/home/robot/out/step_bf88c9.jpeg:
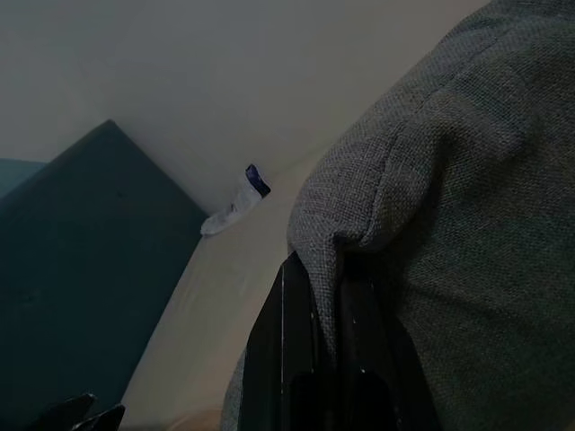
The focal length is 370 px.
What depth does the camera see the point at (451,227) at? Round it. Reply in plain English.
The camera's distance to the point at (451,227) comes out to 4 in.
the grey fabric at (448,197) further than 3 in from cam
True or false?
true
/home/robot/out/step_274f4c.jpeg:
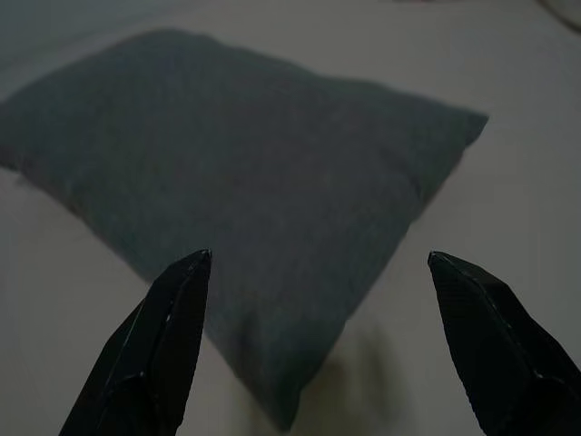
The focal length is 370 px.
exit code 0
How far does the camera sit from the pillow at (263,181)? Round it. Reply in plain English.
The pillow at (263,181) has a depth from the camera of 9 in.
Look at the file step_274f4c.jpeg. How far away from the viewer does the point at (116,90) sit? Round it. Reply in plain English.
The camera's distance to the point at (116,90) comes out to 12 in.
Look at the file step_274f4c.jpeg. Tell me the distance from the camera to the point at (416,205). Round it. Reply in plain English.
Along the camera's viewing axis, the point at (416,205) is 10 in out.
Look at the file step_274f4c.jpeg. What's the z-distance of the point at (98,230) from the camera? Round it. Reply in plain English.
The camera's distance to the point at (98,230) comes out to 11 in.
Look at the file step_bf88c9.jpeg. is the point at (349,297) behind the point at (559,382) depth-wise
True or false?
false
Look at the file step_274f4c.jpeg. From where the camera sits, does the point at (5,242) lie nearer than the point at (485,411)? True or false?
false
